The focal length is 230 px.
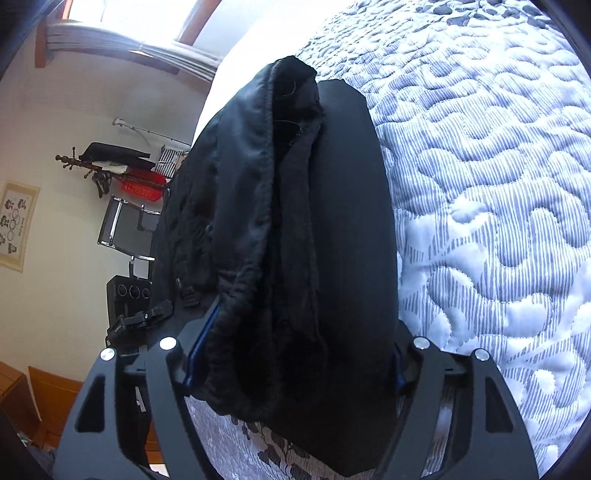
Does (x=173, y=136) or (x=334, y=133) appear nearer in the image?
(x=334, y=133)

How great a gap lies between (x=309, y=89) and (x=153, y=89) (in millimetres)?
2495

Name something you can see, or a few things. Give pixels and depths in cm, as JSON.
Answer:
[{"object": "pants", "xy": [288, 229], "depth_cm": 7.3}, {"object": "chair", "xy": [125, 229], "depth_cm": 140.2}]

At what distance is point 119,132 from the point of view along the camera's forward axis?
1718 millimetres

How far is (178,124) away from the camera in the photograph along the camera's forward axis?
81.13 inches

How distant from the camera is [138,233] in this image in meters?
1.586

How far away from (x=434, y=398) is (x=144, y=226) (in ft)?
7.094

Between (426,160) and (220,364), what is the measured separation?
0.452 ft

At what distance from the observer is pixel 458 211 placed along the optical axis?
0.085 metres

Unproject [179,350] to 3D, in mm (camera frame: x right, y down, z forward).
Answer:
(-43, 40, 68)

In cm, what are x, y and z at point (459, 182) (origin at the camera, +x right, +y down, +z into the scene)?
(7.7, -2.8, 8.5)

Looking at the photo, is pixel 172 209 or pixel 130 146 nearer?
pixel 172 209

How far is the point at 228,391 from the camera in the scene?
0.256ft

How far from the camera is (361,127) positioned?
3.33 inches

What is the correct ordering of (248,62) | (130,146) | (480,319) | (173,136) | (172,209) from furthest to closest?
1. (173,136)
2. (130,146)
3. (248,62)
4. (172,209)
5. (480,319)

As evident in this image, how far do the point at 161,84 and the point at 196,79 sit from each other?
0.381 m

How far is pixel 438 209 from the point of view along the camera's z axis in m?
0.094

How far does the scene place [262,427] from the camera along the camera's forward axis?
16.2 cm
